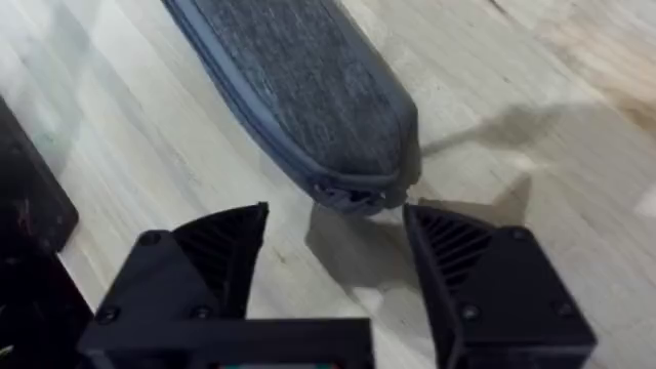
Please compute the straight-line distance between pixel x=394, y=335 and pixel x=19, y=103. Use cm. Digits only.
45.0
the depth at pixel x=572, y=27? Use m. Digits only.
0.182
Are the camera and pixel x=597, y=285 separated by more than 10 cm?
yes
